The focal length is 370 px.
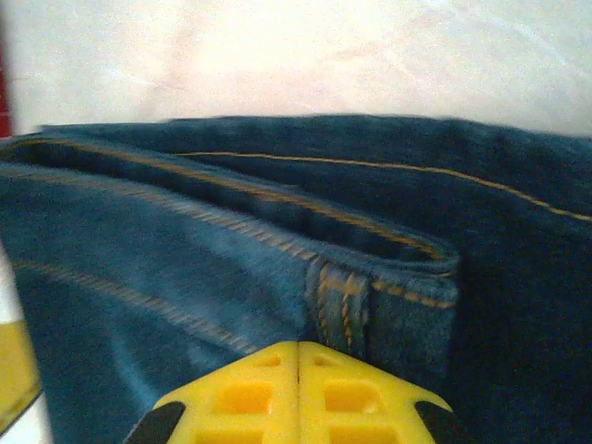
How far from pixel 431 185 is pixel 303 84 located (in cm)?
5.2

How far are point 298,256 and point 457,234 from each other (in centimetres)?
3.9

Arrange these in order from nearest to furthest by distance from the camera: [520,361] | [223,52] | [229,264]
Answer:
[520,361], [229,264], [223,52]

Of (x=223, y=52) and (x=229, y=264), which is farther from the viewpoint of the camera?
(x=223, y=52)

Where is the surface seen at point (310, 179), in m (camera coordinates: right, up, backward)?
(0.004, 0.013, -0.107)

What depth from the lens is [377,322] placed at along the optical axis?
3.31 inches

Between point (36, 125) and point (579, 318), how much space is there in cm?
28.6

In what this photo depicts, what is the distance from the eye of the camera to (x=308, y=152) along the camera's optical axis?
108 millimetres

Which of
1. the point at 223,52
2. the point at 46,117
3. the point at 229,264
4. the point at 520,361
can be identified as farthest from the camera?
the point at 46,117

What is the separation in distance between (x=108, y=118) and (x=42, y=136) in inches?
1.88

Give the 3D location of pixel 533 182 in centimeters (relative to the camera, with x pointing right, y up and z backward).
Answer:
(5.3, 0.9, -8.2)

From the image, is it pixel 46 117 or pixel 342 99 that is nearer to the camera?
pixel 342 99

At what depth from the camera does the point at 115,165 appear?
0.423 ft

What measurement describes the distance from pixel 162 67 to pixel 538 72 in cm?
13.4

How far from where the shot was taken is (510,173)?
0.277ft

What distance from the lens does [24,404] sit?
171 millimetres

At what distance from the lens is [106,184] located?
0.126 metres

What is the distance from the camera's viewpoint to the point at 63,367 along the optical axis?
0.153 meters

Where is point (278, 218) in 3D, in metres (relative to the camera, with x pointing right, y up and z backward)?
(-0.005, 0.001, -0.105)

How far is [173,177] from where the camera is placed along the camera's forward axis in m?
0.119

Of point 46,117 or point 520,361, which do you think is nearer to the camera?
point 520,361

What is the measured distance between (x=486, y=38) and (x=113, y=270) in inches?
5.25

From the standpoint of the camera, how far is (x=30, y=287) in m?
0.150
